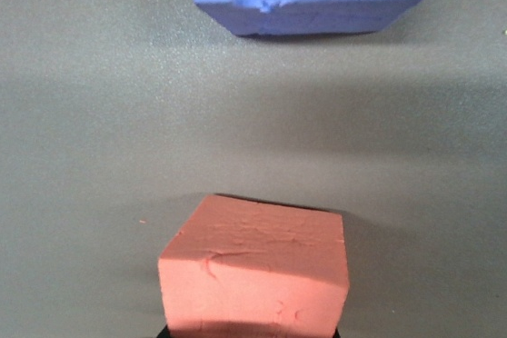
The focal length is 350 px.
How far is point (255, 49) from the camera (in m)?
0.147
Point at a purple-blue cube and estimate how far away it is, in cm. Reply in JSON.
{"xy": [247, 6], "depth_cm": 9.6}
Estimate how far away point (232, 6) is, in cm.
9.6
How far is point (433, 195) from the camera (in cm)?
16.1
